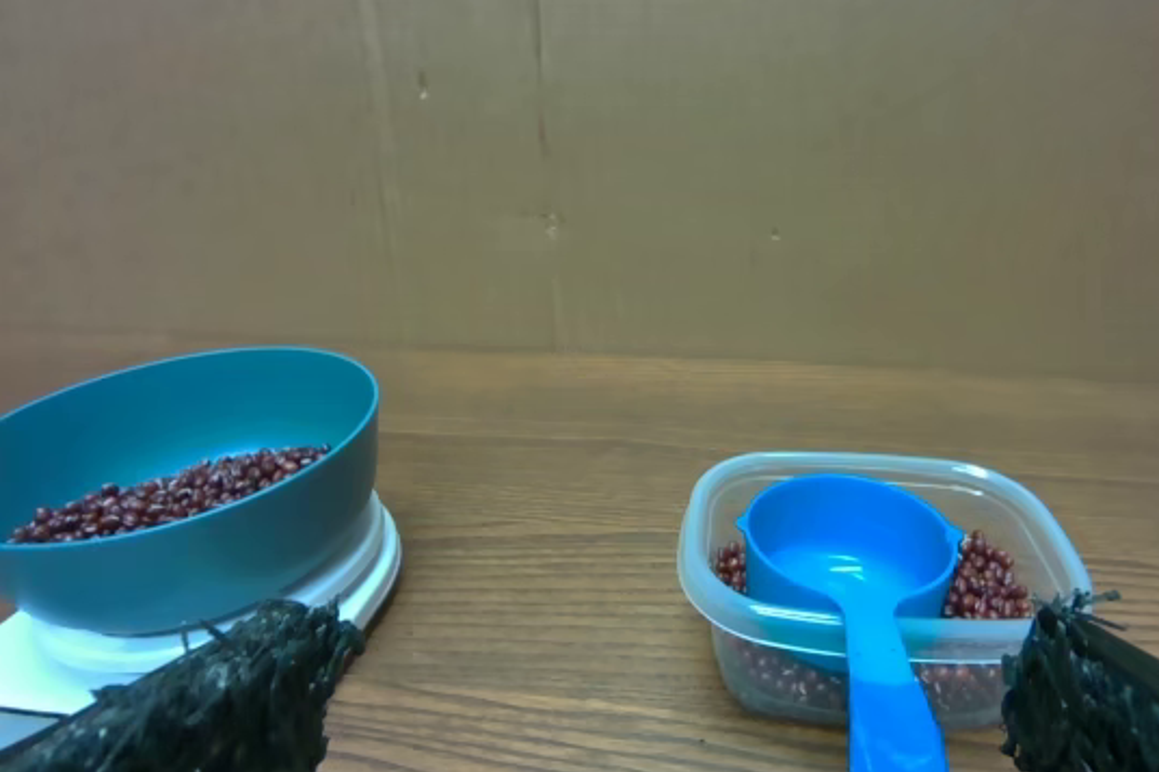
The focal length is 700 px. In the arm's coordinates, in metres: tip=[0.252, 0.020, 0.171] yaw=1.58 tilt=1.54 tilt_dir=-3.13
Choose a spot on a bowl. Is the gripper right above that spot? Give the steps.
Bowl: at (130, 427)
Where the gripper would land: below the image
Gap right in the image ≈ -0.285 m
Gap up in the image ≈ 0.238 m
Image right, in the arm's axes = (cos(yaw), sin(yaw)) = (cos(1.58), sin(1.58)) = (-0.009, 1.000)
Image up, in the arm's axes = (-sin(yaw), cos(yaw)) = (-1.000, -0.009)
Move = gap right × image right + gap up × image up = -0.285 × (-0.009, 1.000) + 0.238 × (-1.000, -0.009) = (-0.235, -0.287) m
New position = tip + move = (0.252, 0.020) + (-0.235, -0.287) = (0.017, -0.267) m
Distance to move = √((-0.235)² + (-0.287)²) = 0.371 m
Lined up (within 0.02 m)? 0.371 ≥ 0.02, so no
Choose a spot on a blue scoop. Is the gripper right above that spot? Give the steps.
Blue scoop: at (850, 541)
Where the gripper would land: below the image
Gap right in the image ≈ 0.079 m
Gap up in the image ≈ 0.192 m
Image right, in the arm's axes = (cos(yaw), sin(yaw)) = (cos(1.58), sin(1.58)) = (-0.009, 1.000)
Image up, in the arm's axes = (-sin(yaw), cos(yaw)) = (-1.000, -0.009)
Move = gap right × image right + gap up × image up = 0.079 × (-0.009, 1.000) + 0.192 × (-1.000, -0.009) = (-0.193, 0.077) m
New position = tip + move = (0.252, 0.020) + (-0.193, 0.077) = (0.059, 0.097) m
Distance to move = √((-0.193)² + 0.077²) = 0.208 m
Lined up (within 0.02 m)? 0.208 ≥ 0.02, so no
